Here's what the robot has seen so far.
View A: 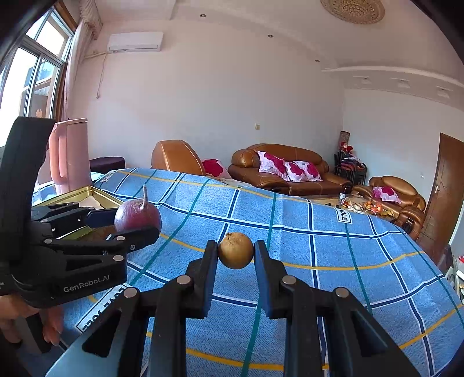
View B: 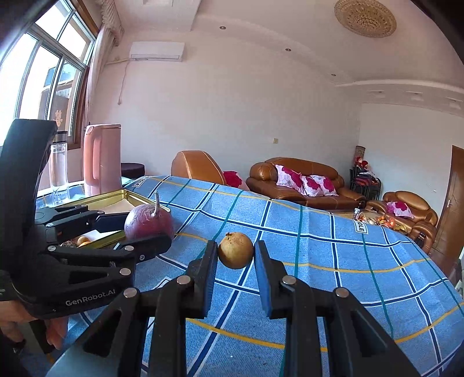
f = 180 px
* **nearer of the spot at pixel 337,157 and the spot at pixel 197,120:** The spot at pixel 197,120.
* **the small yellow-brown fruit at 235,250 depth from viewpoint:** 11.0 centimetres.
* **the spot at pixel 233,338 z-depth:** 14.2 centimetres.
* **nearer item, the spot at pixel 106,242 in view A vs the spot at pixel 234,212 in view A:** The spot at pixel 106,242 in view A.
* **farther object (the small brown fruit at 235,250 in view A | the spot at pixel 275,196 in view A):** The spot at pixel 275,196 in view A.
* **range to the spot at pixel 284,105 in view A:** 278.8 centimetres.
